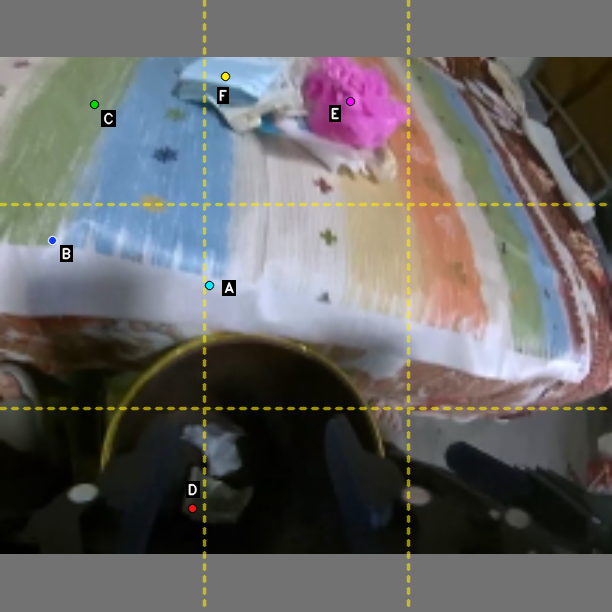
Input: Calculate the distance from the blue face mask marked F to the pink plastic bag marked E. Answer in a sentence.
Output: The distance is about 11.3 centimeters.
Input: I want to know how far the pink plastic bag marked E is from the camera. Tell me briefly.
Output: Depth: 29.2 centimeters.
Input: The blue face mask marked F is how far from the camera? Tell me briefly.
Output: About 27.4 centimeters.
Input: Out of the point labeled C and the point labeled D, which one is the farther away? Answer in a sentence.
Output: The point labeled D lies farther out.
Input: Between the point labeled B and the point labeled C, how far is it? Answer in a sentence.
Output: My estimate is 15.9 centimeters.
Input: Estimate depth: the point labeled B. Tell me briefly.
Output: Maybe 19.6 centimeters.
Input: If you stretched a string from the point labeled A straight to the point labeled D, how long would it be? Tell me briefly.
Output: roughly 31.0 centimeters
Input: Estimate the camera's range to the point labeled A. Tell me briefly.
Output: Around 25.2 centimeters.
